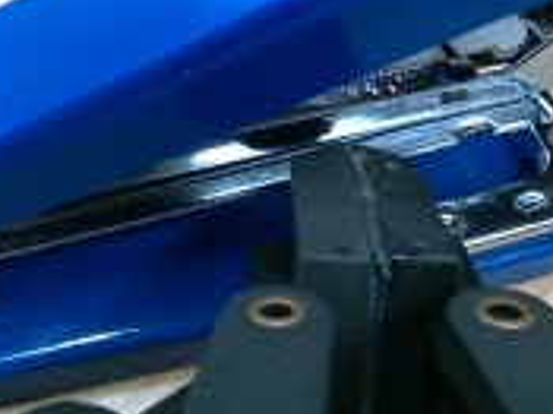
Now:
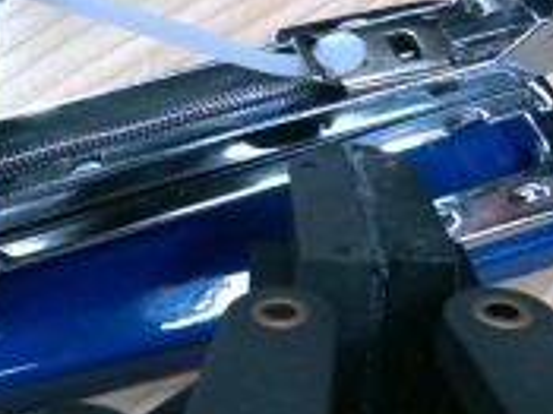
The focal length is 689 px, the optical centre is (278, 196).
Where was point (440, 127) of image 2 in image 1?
[448, 135]
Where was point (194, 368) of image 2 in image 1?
[193, 363]
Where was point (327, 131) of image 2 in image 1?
[332, 133]
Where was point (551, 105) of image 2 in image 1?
out of view
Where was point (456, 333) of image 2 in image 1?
on the gripper
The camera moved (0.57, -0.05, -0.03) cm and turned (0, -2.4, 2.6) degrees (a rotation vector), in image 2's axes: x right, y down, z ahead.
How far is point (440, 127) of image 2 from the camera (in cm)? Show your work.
Match in image 1: (448, 135)
Lens distortion: small
With the camera's turn undone = (448, 135) rotated by (0, 2.4, -2.6) degrees = (476, 126)
Parallax in x = 476 - 440 = 36 px
Pixels from centre = 476 - 278 = 198 px
Depth = (focal length * move right - pixels from centre * move ahead) / parallax = (689 * 0.57 - 198 * (-0.03)) / 36 = (392.73 - (-5.94)) / 36 = 398.67 / 36 = 11.1 cm
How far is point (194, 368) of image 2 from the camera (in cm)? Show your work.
Match in image 1: (193, 363)
Lens distortion: small
With the camera's turn undone = (193, 363) rotated by (0, 2.4, -2.6) degrees = (230, 365)
Parallax in x = 230 - 194 = 36 px
Pixels from centre = 230 - 278 = -48 px
Depth = (focal length * move right - pixels from centre * move ahead) / parallax = (689 * 0.57 - (-48) * (-0.03)) / 36 = (392.73 - 1.44) / 36 = 391.29 / 36 = 10.9 cm
